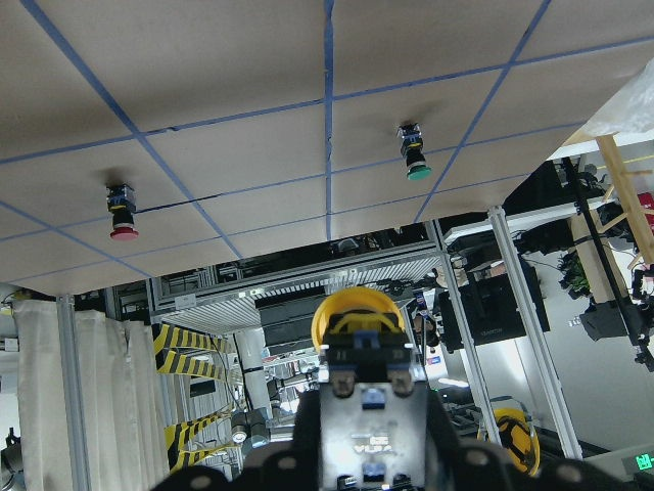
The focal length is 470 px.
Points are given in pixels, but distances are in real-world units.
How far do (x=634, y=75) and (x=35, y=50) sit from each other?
774mm

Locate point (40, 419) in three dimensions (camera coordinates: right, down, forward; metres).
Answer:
(-1.274, 0.766, 2.059)

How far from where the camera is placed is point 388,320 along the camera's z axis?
16.6cm

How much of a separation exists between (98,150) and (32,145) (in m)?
0.072

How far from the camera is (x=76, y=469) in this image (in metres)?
1.143

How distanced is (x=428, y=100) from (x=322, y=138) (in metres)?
0.158

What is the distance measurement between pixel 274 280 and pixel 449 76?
133.2cm

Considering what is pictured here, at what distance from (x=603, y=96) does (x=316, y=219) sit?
0.591 metres

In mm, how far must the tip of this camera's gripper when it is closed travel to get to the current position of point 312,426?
34

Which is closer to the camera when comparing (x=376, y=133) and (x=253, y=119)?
(x=253, y=119)

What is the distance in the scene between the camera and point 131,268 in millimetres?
1137

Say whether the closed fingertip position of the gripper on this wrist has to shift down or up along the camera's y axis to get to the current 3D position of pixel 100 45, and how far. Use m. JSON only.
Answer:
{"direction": "up", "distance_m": 0.238}

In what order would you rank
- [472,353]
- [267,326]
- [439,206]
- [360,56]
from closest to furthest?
[360,56] → [439,206] → [472,353] → [267,326]

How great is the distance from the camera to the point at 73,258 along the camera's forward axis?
0.980m

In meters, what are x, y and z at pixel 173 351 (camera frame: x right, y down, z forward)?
(-0.646, 0.435, 1.930)

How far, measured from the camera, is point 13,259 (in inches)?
35.94

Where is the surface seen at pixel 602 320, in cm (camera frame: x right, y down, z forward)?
(116.4, 32.6, 202.7)

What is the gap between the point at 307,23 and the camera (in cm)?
45.4

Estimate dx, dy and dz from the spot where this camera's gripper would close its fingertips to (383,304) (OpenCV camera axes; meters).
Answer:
(0.009, -0.035, 0.025)

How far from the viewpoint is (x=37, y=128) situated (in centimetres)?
52.4

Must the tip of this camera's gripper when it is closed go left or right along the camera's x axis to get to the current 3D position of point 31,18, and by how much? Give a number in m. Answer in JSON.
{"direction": "left", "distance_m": 0.256}

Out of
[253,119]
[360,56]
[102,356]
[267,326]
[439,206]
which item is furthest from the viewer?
[102,356]

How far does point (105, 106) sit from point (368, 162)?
0.429m

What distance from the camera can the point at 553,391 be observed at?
3.851 ft

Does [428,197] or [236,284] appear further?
[236,284]

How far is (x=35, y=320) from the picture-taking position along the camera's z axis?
2130mm
